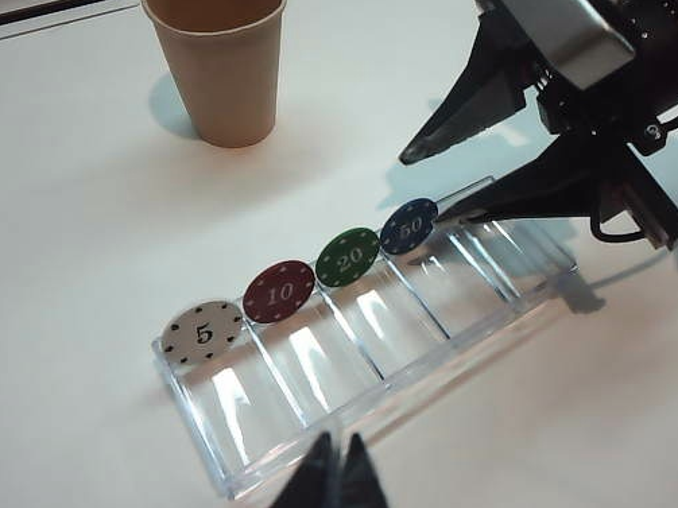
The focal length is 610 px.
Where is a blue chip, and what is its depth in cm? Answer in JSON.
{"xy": [407, 225], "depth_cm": 33.2}
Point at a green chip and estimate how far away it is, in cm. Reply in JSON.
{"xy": [351, 252], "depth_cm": 31.6}
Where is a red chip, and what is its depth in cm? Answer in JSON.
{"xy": [282, 286], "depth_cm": 30.0}
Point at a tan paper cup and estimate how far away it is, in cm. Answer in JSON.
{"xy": [213, 8], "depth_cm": 36.7}
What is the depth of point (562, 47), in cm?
21.3
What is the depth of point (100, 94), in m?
0.40
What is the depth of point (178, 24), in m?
0.36
